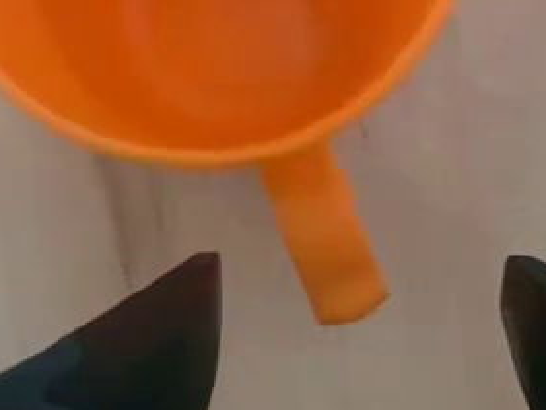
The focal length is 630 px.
### Need depth of the point at 92,368 from the camera. Round it. Reply in plain English.
Its depth is about 7 centimetres.

### Need depth of the point at 117,0 from the camera. Round it. Reply in plain English.
Its depth is about 15 centimetres.

### Need depth of the point at 78,317 from the camera. Round it. Reply in plain English.
Its depth is about 17 centimetres.

### Need depth of the point at 280,335 from the camera. Round it. Reply in plain English.
Its depth is about 16 centimetres.

